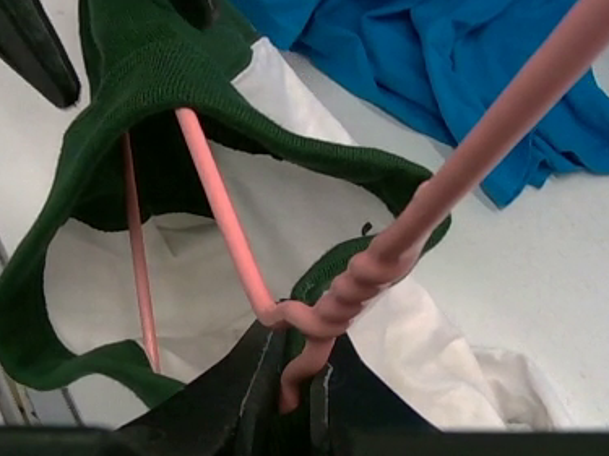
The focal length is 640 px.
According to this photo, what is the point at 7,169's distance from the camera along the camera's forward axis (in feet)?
1.745

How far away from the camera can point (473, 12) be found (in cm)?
56.4

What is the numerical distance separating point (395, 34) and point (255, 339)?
1.606ft

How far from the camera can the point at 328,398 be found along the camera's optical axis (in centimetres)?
9.0

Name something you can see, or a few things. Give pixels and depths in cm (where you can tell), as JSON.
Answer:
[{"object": "pink wire hanger", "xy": [228, 216]}, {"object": "table", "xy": [523, 278], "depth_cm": 46.7}]

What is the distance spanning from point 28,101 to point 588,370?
50.8 cm

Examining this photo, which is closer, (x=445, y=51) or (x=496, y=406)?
(x=496, y=406)

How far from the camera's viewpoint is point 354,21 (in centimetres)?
56.5

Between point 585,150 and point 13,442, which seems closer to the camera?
point 13,442

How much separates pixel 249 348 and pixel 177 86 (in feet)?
0.235

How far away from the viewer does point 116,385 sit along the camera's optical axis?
0.432 m

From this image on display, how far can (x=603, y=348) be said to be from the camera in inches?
17.13

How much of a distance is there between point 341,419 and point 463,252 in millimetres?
414

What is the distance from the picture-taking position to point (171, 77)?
0.157 m

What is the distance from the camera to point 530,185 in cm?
51.1

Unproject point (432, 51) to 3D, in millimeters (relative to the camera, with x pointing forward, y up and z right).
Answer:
(521, 145, 105)

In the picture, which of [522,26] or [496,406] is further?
[522,26]

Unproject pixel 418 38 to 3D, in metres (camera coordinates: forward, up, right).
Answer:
(0.556, 0.166, 0.099)
